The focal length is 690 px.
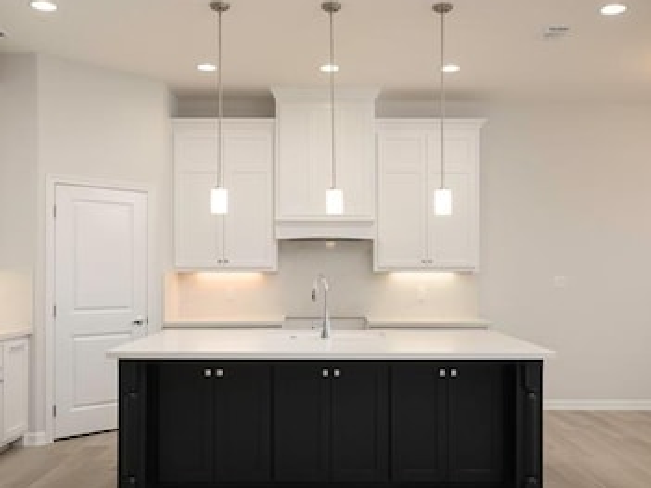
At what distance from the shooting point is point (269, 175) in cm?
636

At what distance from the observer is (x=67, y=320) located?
5436mm

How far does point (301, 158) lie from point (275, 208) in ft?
1.68

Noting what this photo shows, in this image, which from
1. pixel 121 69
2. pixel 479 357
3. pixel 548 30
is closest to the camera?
pixel 479 357

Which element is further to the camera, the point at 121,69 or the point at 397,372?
the point at 121,69

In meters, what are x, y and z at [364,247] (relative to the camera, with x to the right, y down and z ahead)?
(0.38, 0.04, 6.67)

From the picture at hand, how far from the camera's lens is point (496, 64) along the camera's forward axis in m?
5.59

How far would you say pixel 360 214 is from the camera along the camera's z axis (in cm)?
625

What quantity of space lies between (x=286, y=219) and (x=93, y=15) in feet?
7.80

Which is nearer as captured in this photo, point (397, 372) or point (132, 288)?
point (397, 372)

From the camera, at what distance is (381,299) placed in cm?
664

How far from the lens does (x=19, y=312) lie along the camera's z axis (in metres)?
5.29

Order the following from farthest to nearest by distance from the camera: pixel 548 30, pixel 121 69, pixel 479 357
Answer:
pixel 121 69 > pixel 548 30 > pixel 479 357

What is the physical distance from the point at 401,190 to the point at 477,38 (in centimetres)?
174

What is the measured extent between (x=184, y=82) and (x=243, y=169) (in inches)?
36.1

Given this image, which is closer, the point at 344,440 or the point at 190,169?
the point at 344,440

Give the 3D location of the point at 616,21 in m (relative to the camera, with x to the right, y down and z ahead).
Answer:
(1.93, -1.47, 4.65)

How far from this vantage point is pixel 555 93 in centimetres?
646

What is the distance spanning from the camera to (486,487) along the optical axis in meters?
3.88

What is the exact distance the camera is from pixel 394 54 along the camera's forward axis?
534cm

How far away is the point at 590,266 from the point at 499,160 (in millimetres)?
1365

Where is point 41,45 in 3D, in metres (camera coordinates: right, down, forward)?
(-2.10, -1.47, 5.19)

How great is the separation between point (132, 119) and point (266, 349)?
306 centimetres
